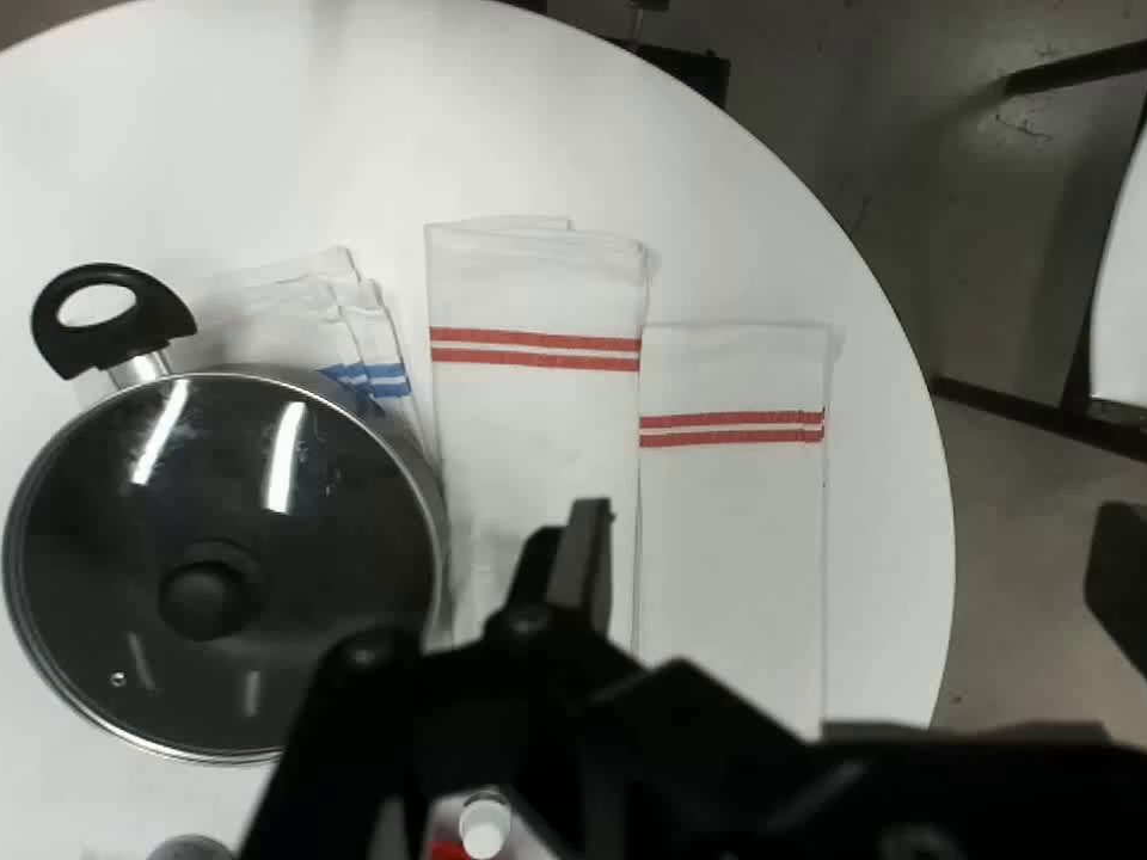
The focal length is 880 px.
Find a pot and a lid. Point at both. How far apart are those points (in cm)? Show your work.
Pot: at (161, 303), depth ~ 49.5 cm
Lid: at (311, 539), depth ~ 52.3 cm
Gap across the image ~ 15.4 cm
Depth gap = 52.3 - 49.5 = 2.8 cm
Distance = sqrt(gap across the image**2 + depth gap**2) = sqrt(15.4**2 + 2.8**2) = 15.7 cm
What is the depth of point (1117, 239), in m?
0.960
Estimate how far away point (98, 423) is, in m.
0.504
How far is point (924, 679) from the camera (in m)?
0.729
